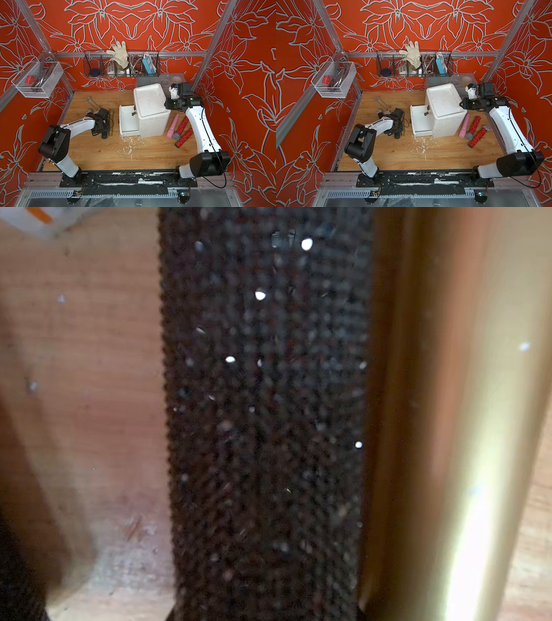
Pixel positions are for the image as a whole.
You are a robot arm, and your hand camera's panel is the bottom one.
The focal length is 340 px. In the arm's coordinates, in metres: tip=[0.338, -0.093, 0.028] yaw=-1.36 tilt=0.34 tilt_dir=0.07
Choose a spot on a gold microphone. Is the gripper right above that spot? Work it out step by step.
Gold microphone: pixel (473, 403)
Spot straight below the gripper: (259, 587)
Gap right in the image ~ 0.047 m
Gap up in the image ~ 0.056 m
Image right, in the arm's axes = (cos(yaw), sin(yaw)) = (cos(-1.36), sin(-1.36)) = (0.209, -0.978)
Image up, in the arm's axes = (-sin(yaw), cos(yaw)) = (0.978, 0.209)
Move = gap right * image right + gap up * image up = 0.047 * (0.209, -0.978) + 0.056 * (0.978, 0.209) = (0.065, -0.034) m
Target = tip + move = (0.338, -0.093) + (0.065, -0.034) = (0.403, -0.127) m
Distance to move = sqrt(0.065**2 + (-0.034)**2) = 0.073 m
Lined up (within 0.02 m)? 0.073 >= 0.02, so no
